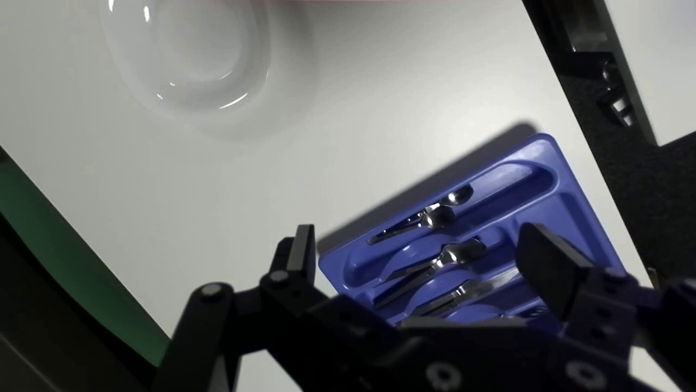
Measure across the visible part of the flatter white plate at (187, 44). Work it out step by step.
Actual span ≈ 19.6 cm
Edges: (115, 60), (267, 60)
Apparent span = 267 − 115 = 152 px
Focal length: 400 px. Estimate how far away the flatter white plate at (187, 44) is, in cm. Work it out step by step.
Distance = focal length × actual span / apparent span = 400 × 19.6 / 152 = 51.6 cm
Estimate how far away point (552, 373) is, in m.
0.081
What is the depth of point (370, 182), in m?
0.533
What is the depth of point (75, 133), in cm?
57.8
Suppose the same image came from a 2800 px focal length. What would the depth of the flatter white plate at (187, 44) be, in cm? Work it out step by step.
Distance = focal length × actual span / apparent span = 2800 × 19.6 / 152 = 361.1 cm
